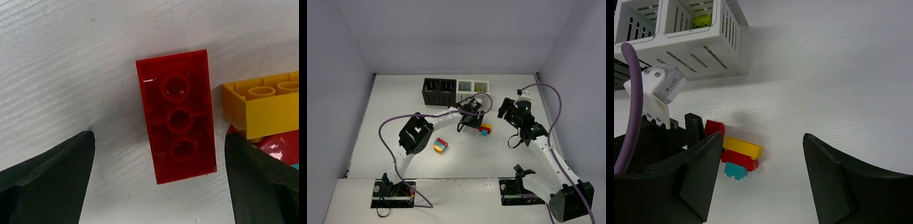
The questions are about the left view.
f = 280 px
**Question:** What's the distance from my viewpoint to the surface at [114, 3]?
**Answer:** Approx. 128 mm

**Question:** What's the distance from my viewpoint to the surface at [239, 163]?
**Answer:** Approx. 115 mm

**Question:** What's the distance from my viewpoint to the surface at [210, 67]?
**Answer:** Approx. 144 mm

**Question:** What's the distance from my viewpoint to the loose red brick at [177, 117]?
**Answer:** Approx. 135 mm

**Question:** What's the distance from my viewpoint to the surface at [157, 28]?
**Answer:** Approx. 134 mm

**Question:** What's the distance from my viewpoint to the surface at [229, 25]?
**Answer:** Approx. 137 mm

